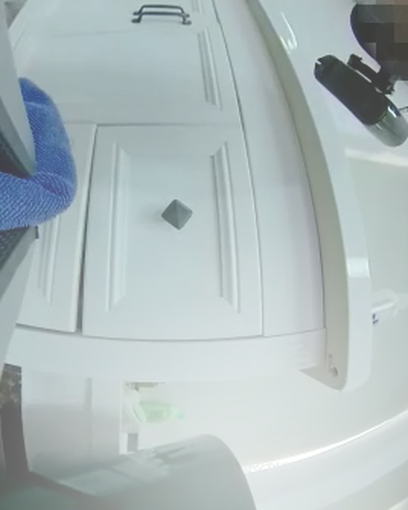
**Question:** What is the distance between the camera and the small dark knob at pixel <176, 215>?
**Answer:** 0.27 metres

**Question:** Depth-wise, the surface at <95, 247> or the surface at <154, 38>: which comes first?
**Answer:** The surface at <95, 247>

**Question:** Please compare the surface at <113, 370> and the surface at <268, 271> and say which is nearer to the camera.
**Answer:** The surface at <113, 370>

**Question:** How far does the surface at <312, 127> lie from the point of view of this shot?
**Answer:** 0.31 metres

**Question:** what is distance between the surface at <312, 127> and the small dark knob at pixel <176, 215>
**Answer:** 0.25 metres

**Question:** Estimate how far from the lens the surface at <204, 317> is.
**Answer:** 0.28 metres

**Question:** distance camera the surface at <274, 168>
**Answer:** 0.32 metres

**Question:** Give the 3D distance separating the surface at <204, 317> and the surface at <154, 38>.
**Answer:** 0.49 metres

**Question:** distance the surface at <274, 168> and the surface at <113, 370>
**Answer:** 0.34 metres

